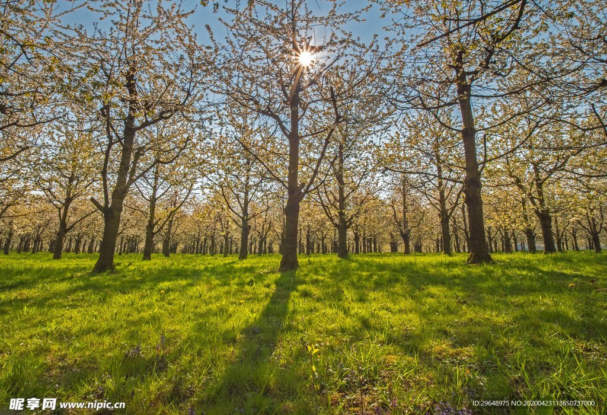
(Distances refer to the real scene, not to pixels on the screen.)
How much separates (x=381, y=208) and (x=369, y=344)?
32919mm

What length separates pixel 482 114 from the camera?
11992 millimetres

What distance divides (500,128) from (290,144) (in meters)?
10.7

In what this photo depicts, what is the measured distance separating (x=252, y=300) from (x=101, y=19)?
44.7ft

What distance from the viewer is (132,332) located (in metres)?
4.19

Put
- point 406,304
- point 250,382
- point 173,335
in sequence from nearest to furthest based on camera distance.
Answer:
point 250,382
point 173,335
point 406,304

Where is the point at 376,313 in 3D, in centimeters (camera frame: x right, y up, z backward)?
(139, -202, -481)

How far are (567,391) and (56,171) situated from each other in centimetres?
1969

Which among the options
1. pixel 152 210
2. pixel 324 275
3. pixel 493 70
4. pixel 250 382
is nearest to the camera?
pixel 250 382

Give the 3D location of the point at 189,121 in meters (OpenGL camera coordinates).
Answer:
(-4.01, 3.05, -8.96)

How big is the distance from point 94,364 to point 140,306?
267 centimetres

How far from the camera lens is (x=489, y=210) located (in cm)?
3647

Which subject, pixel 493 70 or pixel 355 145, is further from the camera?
pixel 355 145

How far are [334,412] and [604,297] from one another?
6004 millimetres

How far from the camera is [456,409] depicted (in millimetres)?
2307

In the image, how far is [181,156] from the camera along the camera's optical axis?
46.4 feet

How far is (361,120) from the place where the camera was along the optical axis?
1015 cm

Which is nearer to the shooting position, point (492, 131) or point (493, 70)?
point (493, 70)

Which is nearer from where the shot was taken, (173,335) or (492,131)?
(173,335)

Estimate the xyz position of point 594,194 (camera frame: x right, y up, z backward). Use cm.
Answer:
(1340, 61, -1168)

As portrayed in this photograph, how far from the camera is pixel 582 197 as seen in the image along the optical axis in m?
14.5

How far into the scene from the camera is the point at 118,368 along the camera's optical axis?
303 cm

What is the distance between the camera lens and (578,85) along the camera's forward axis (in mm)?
5531
